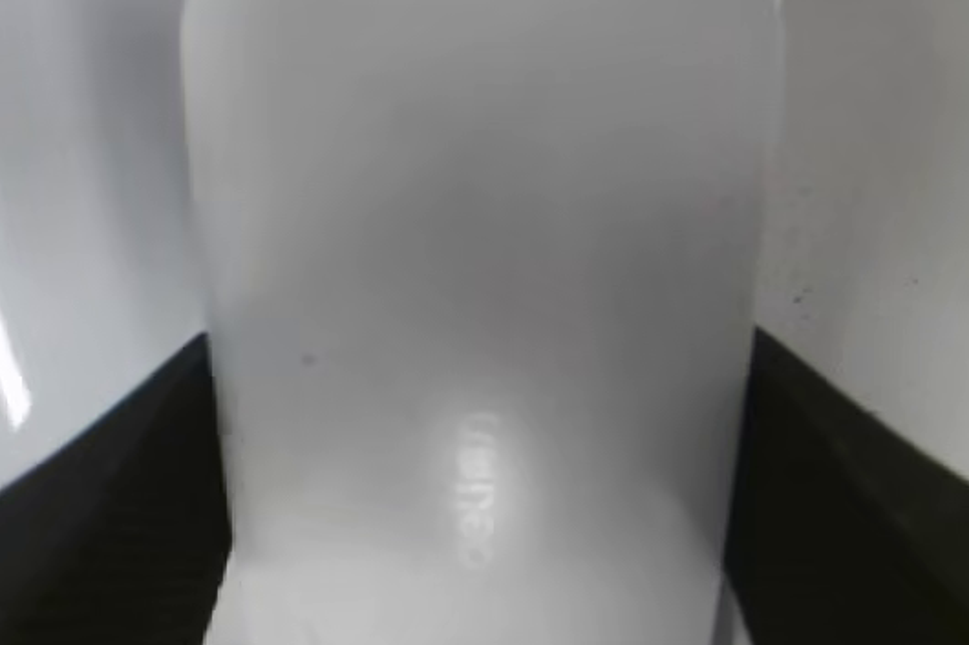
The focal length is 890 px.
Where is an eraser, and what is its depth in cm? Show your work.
Position in the image: (476, 194)
Edge pixels: (209, 279), (752, 279)
Size in pixels = 752 − 209 = 543 px
Physical size ≈ 5.8 cm
Depth = focal length × physical size / size in pixels = 890 × 5.8 / 543 = 9.5 cm
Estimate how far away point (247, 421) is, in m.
0.101
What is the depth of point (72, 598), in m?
0.072
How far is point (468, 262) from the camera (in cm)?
9.5
